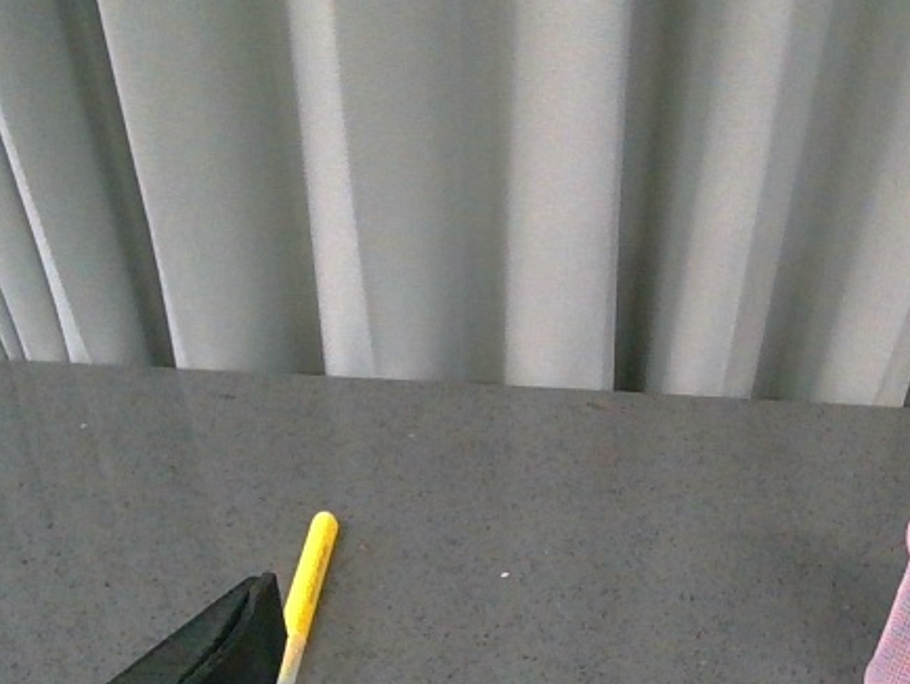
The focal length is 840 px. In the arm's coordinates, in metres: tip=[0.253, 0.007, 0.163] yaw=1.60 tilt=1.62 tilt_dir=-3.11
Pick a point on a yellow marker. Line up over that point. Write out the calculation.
Yellow marker: at (307, 588)
Spot straight below the gripper: below the image
Error right in the image ≈ -0.126 m
Error up in the image ≈ 0.278 m
Image right, in the arm's axes = (cos(yaw), sin(yaw)) = (cos(1.60), sin(1.60)) = (-0.029, 1.000)
Image up, in the arm's axes = (-sin(yaw), cos(yaw)) = (-1.000, -0.029)
Move = error right × image right + error up × image up = -0.126 × (-0.029, 1.000) + 0.278 × (-1.000, -0.029) = (-0.274, -0.134) m
Target = tip + move = (0.253, 0.007) + (-0.274, -0.134) = (-0.021, -0.127) m
Length of the move = √((-0.274)² + (-0.134)²) = 0.305 m
Lined up to begin with (within 0.02 m)? 0.305 ≥ 0.02, so no
